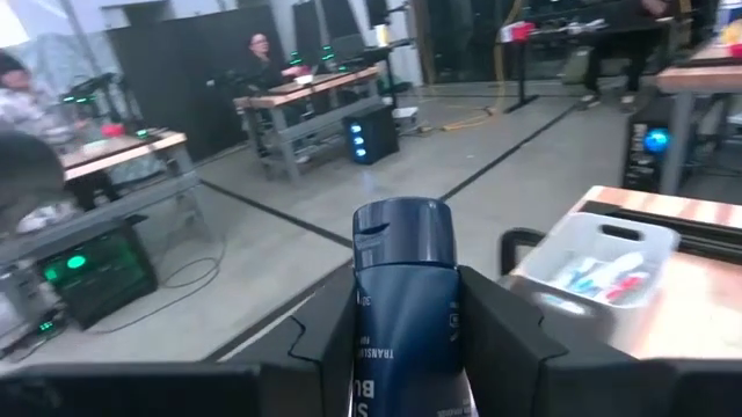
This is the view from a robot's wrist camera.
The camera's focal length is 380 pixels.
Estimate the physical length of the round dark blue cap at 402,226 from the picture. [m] 0.025 m
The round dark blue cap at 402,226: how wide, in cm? 1.6 cm
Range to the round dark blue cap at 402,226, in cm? 9.2 cm
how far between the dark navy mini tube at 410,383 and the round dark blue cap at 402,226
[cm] 3.6 cm
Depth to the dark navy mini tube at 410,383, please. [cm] 8.1 cm
